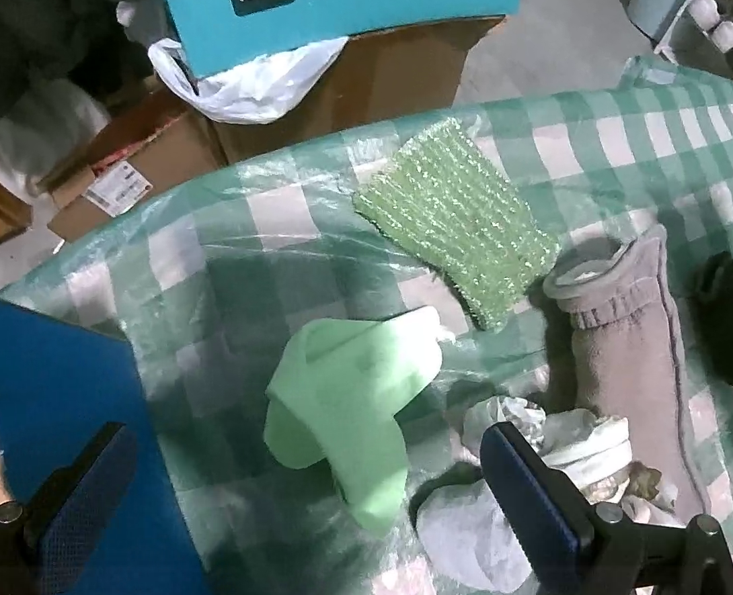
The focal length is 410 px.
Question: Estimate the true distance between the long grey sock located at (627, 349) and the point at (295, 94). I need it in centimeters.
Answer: They're about 31.7 centimeters apart.

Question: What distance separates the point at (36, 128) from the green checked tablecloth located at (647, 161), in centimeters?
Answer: I get 72.3 centimeters.

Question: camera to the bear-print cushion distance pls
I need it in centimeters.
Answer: I can't find the bear-print cushion in this picture.

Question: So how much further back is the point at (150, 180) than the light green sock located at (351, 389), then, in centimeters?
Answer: About 34.4 centimeters.

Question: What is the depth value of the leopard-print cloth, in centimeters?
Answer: I can't find the leopard-print cloth in this picture.

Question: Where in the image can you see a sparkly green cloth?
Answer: (452, 215)

